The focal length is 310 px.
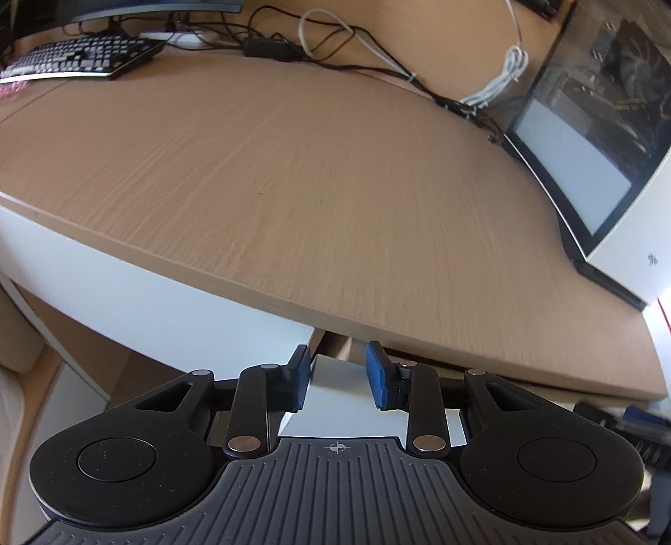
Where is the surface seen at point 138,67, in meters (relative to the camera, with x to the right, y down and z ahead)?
(-0.313, -0.327, 0.317)

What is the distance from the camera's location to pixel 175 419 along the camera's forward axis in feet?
0.20

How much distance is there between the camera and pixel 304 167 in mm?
232

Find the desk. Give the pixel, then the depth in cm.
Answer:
(294, 189), 21.1 cm

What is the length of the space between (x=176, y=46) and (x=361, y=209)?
554mm

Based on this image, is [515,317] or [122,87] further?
[122,87]

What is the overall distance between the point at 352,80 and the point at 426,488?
1.906 ft

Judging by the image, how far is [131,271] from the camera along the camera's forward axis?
157mm

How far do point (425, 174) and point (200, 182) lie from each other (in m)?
0.21

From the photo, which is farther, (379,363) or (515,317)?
(515,317)

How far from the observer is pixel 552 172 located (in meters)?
0.35

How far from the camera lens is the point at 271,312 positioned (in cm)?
15.9

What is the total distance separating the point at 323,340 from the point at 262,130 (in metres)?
0.20

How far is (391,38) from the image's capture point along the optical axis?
17.81 inches

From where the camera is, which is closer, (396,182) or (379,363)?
(379,363)

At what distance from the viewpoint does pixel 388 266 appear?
19.0 cm

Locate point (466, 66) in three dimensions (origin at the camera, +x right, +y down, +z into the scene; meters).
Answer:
(0.248, -0.415, 0.461)

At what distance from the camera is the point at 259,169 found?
0.21 meters
